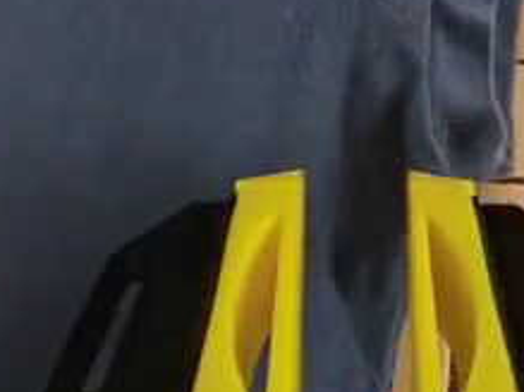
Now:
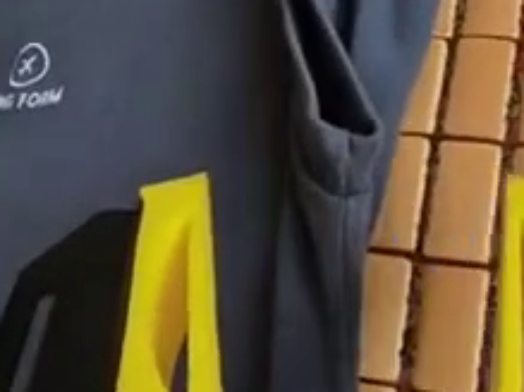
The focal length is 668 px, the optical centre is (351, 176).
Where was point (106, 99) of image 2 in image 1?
out of view
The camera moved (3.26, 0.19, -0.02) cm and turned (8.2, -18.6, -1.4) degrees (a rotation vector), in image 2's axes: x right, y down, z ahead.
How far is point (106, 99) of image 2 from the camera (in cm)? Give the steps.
In image 1: out of view, so can't triangulate
Depth by eye ≈ 25.7 cm
